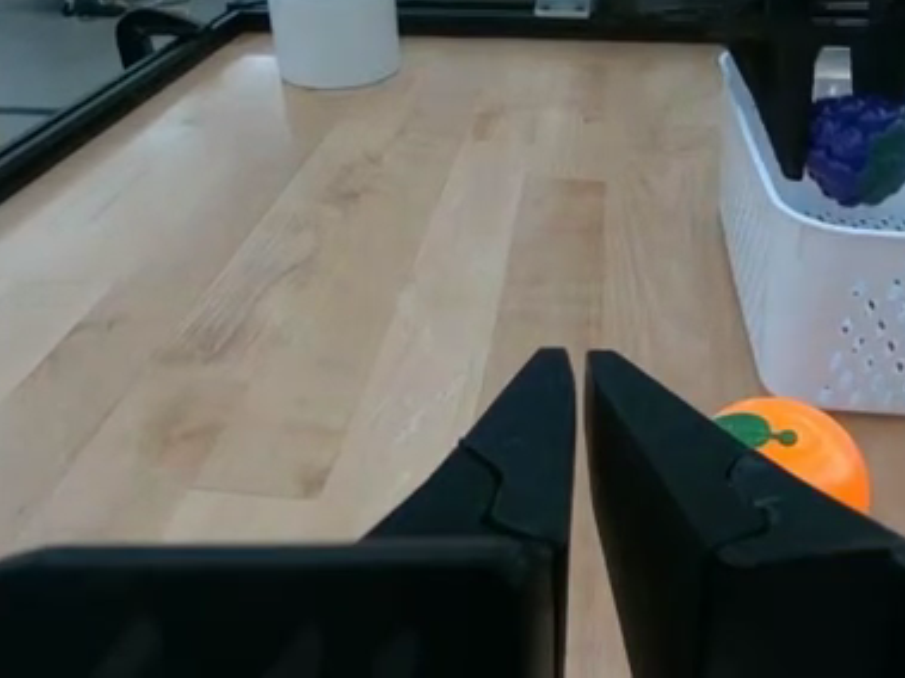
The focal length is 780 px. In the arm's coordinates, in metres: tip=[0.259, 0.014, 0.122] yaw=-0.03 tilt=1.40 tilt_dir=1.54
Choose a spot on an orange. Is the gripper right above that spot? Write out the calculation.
Orange: pixel (779, 426)
Going straight down, the gripper lands: below the picture
Gap right in the picture ≈ 0.069 m
Gap up in the picture ≈ 0.090 m
Picture right, in the arm's axes = (cos(yaw), sin(yaw)) = (cos(-0.03), sin(-0.03)) = (1.000, -0.030)
Picture up, in the arm's axes = (-sin(yaw), cos(yaw)) = (0.030, 1.000)
Move = gap right · picture right + gap up · picture up = 0.069 · (1.000, -0.030) + 0.090 · (0.030, 1.000) = (0.072, 0.088) m
Goal = tip + move = (0.259, 0.014) + (0.072, 0.088) = (0.331, 0.102) m
Length of the move = √(0.072² + 0.088²) = 0.114 m
Lined up (within 0.02 m)? 0.114 ≥ 0.02, so no
